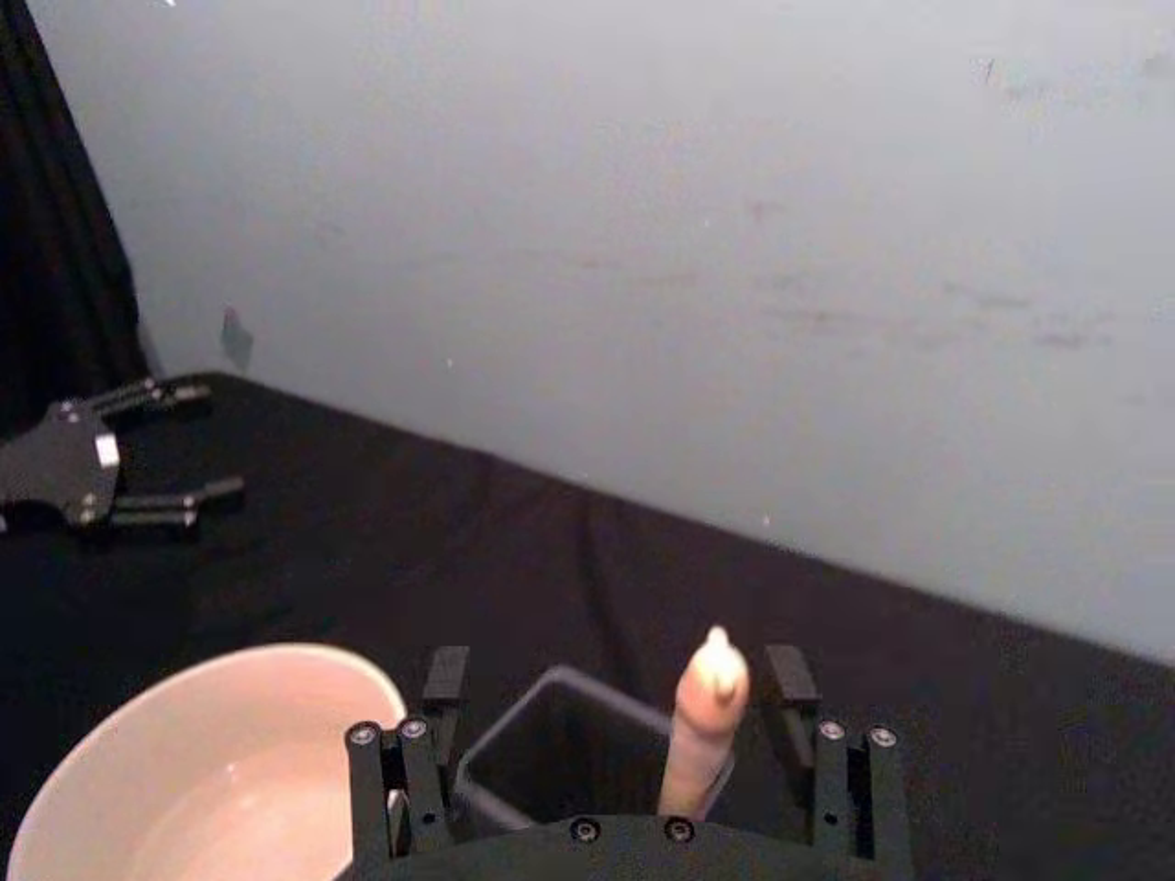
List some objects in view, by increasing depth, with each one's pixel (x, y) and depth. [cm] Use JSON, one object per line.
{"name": "glue bottle", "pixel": [713, 691], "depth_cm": 16.7}
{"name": "clear plastic container", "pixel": [573, 744], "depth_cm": 22.7}
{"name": "white bowl", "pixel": [234, 766], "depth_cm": 31.1}

